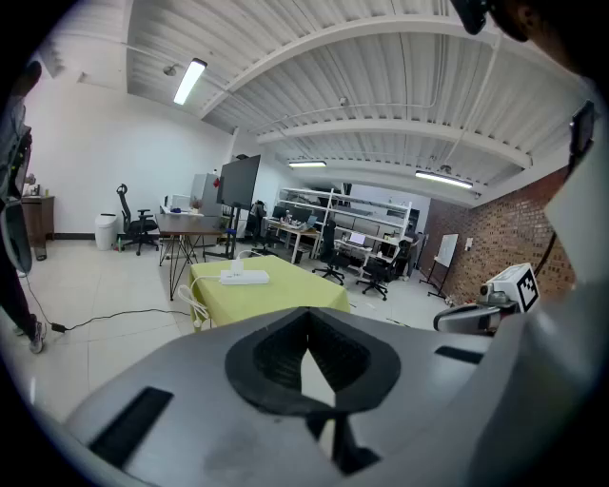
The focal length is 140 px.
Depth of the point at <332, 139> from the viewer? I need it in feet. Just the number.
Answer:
9.1
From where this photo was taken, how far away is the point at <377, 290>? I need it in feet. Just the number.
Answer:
8.7
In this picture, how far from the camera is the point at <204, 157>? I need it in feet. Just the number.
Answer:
8.3
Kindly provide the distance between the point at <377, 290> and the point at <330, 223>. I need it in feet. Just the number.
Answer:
5.5
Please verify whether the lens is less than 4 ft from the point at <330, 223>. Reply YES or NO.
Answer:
NO.
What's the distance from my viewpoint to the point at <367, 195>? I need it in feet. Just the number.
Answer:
17.9
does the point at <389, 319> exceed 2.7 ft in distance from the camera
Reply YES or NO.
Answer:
YES.
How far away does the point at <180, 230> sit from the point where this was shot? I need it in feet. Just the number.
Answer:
3.4
